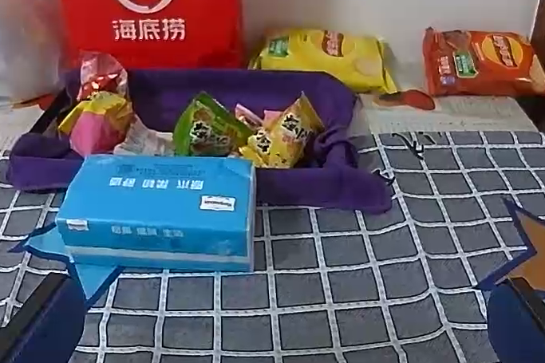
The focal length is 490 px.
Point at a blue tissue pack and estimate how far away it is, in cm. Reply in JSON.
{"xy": [158, 211], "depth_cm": 36.0}
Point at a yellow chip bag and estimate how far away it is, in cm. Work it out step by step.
Pixel: (325, 58)
Edge pixels: (257, 51), (390, 68)
Size in pixels = sqrt((390 - 257)**2 + (68 - 51)**2) = 134 px
Real size ~ 17.7 cm
Distance from the camera = focal length * real size / size in pixels = 490 * 17.7 / 134 = 64.7 cm
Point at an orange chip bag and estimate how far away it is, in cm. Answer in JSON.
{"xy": [485, 64], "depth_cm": 63.9}
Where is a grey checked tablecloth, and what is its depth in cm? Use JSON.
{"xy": [317, 355], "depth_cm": 32.0}
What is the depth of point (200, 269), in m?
0.380
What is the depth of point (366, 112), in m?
0.592
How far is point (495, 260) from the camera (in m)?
0.388
